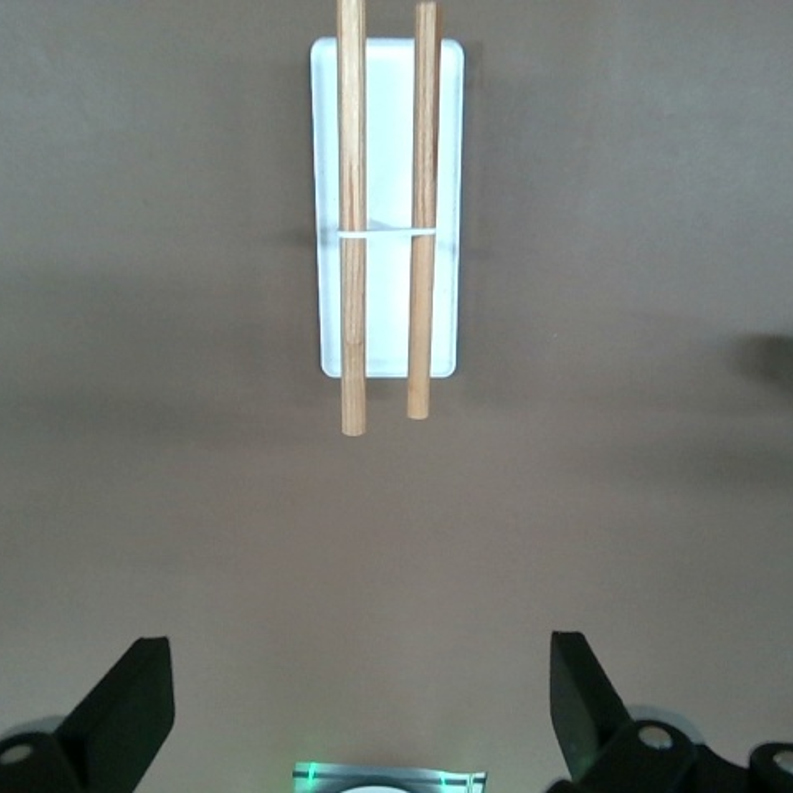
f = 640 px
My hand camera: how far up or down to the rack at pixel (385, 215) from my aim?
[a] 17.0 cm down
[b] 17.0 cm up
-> b
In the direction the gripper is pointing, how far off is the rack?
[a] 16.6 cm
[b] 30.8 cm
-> b
